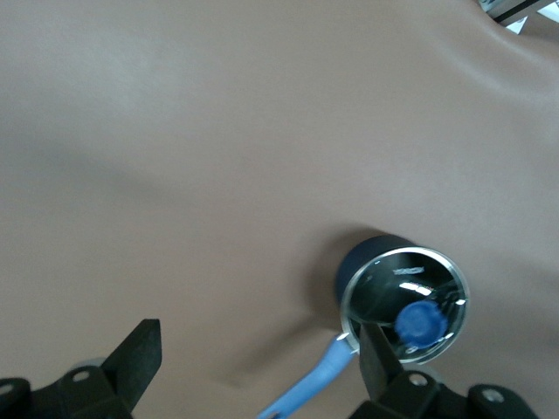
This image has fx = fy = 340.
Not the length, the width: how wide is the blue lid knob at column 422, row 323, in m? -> 0.057 meters
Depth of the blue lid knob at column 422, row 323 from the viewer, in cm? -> 40.7 centimeters
